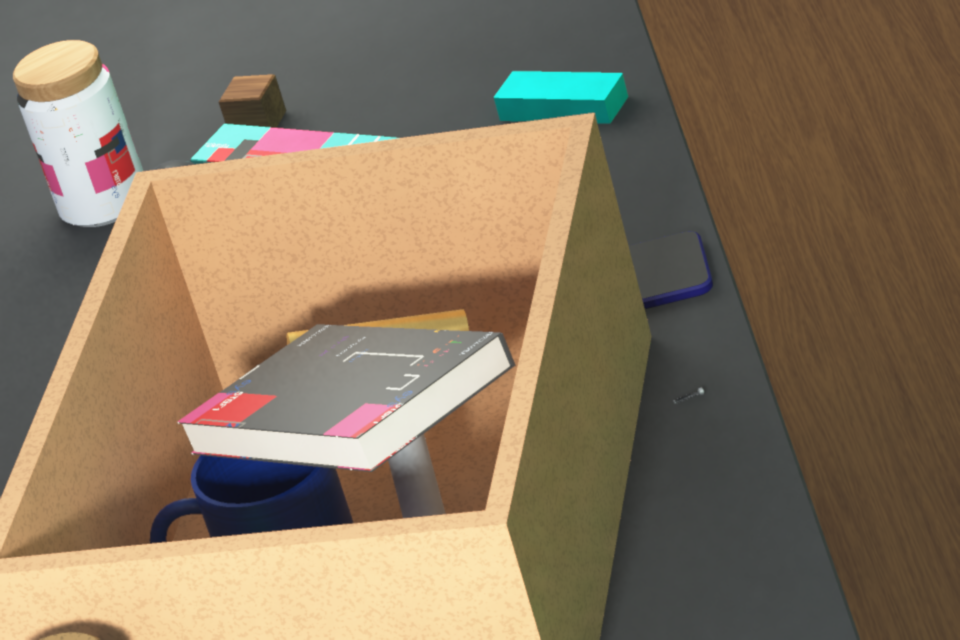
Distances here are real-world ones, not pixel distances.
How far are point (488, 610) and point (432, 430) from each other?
13.98 inches

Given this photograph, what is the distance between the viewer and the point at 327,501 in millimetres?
1891

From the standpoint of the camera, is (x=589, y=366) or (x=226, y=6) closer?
(x=589, y=366)

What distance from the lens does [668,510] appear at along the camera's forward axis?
6.394ft

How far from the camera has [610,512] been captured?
1929mm

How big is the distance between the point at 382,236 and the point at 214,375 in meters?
0.162

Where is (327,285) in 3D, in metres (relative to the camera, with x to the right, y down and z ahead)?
(-0.098, -0.022, 2.099)

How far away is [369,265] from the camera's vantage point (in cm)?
208.5

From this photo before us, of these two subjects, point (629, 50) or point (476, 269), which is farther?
point (629, 50)

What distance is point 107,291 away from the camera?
197.6 centimetres

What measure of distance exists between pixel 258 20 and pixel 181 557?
93.4 centimetres

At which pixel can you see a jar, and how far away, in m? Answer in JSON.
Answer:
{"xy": [77, 131], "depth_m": 2.336}

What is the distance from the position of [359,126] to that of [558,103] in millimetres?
163

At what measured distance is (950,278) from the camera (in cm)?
323.0

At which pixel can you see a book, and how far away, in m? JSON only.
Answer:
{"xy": [347, 395], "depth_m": 1.850}

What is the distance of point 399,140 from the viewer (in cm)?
203.9

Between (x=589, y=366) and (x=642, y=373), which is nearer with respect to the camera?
(x=589, y=366)

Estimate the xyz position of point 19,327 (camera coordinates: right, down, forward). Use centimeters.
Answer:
(-32.2, 0.5, 229.7)

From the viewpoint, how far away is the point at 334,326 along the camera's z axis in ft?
6.445
